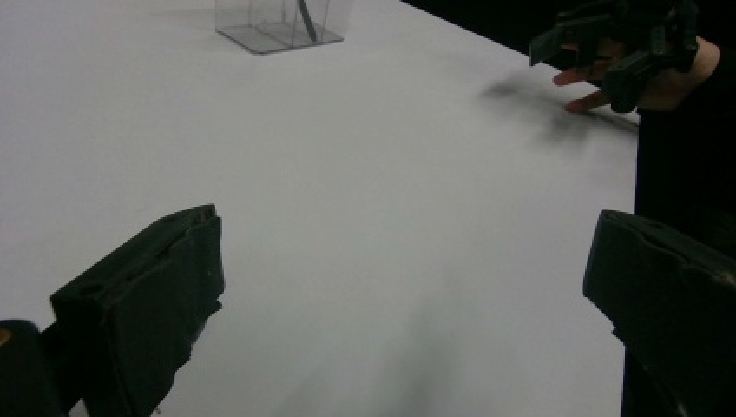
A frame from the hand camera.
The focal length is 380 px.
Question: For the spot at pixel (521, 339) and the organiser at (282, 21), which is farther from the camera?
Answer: The farther one is the organiser at (282, 21).

